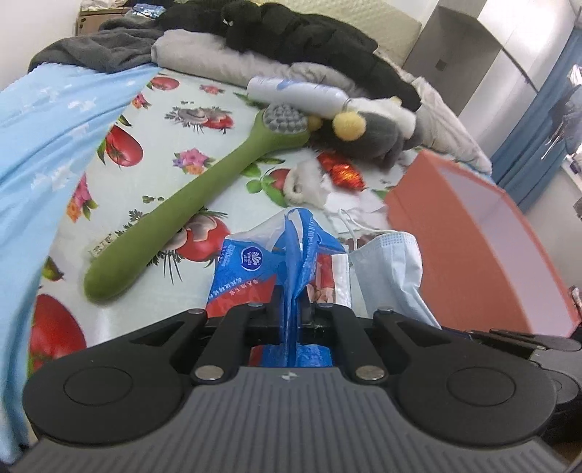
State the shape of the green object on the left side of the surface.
It is long and narrow with rounded ends.

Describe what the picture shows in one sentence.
A black gripper reaches over a surface with a tomato-and-flower print, where a blue, white and red package, a long green object, a reddish box and bundles of fabric are lying.

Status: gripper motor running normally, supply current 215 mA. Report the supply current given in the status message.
The supply current is 215 mA.

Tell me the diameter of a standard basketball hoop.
A standard basketball hoop is 18 inches, or about 46 centimetres, across.

Say the depth of the point located at column 378, row 138.
443mm.

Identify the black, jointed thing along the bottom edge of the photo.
It is a gripper.

Tell me the distance between the point at column 291, row 164 and the point located at column 226, row 106.
197mm.

